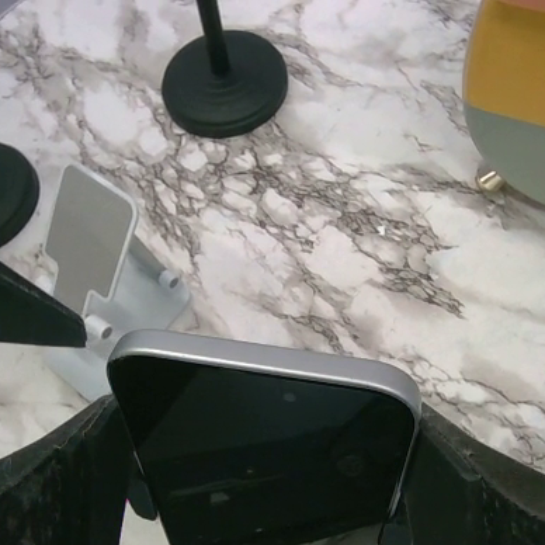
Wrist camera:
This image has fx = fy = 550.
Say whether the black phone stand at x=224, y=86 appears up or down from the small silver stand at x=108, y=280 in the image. up
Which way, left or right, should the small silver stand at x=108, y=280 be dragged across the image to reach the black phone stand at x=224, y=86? right
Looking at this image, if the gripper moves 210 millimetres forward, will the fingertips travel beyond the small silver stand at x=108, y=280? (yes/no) yes
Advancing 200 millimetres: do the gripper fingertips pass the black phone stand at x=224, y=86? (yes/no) no
